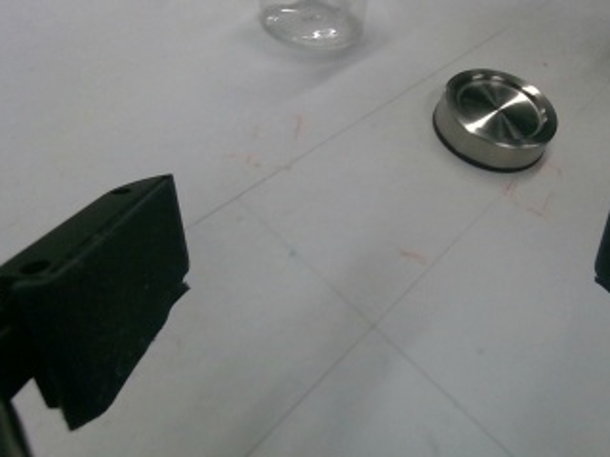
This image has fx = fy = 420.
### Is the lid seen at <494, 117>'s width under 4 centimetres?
no

